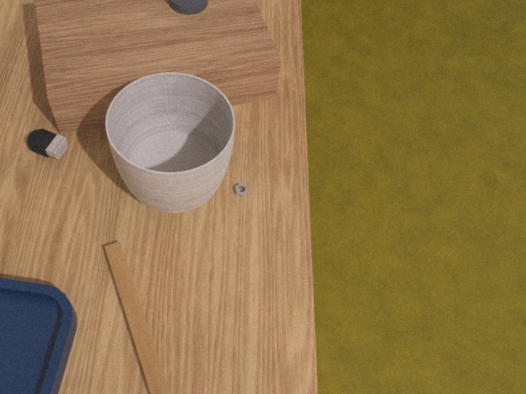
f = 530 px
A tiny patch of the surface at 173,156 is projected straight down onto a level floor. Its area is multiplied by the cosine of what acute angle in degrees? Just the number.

0

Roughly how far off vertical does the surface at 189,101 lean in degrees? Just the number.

4

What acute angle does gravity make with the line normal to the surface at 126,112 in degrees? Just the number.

87

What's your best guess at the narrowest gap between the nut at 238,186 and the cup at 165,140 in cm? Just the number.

1.3

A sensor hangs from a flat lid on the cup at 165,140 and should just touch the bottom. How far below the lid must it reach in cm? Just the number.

6.7

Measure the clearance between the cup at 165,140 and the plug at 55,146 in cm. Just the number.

5.0

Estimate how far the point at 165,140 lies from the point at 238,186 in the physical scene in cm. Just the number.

7.8

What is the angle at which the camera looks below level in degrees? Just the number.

59

